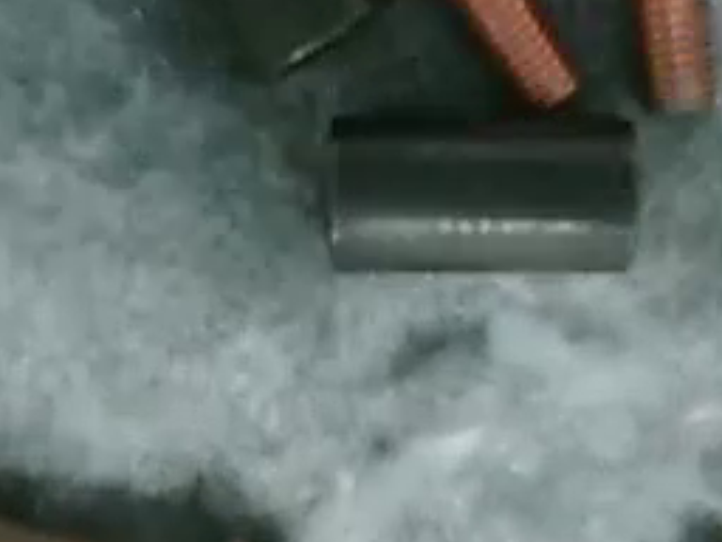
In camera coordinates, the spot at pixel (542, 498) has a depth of 15.5 cm.
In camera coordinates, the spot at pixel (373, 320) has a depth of 15.3 cm.
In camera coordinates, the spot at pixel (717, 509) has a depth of 15.3 cm.
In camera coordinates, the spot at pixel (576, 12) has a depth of 14.8 cm.
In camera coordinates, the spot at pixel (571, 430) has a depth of 15.3 cm.
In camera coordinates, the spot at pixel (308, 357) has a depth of 15.4 cm.
